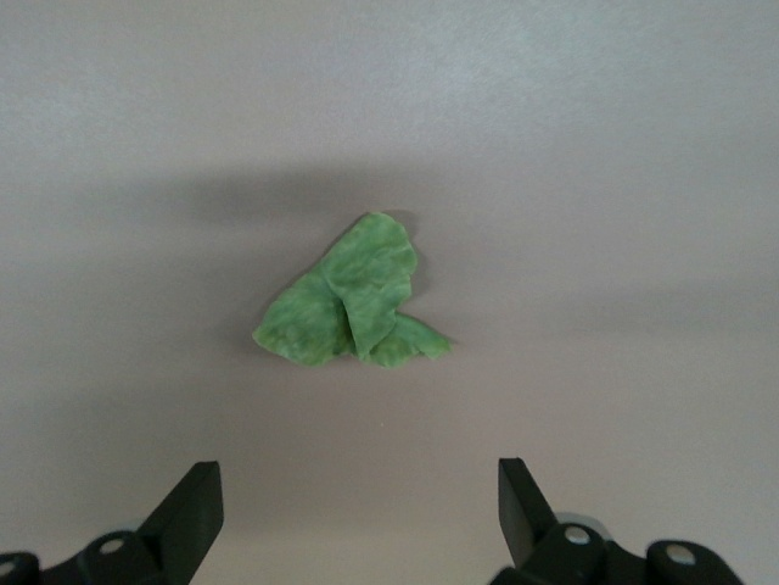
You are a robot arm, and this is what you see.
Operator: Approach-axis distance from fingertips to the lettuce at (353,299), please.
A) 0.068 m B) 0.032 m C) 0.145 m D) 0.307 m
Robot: C
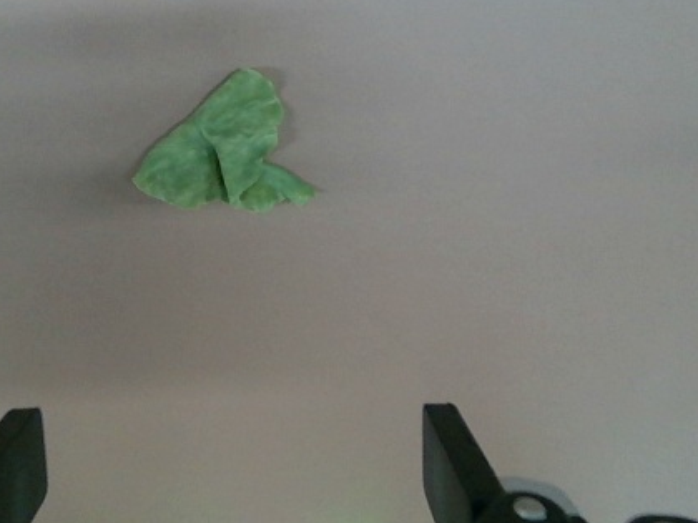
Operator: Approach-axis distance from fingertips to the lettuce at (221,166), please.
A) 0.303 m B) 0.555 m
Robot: A
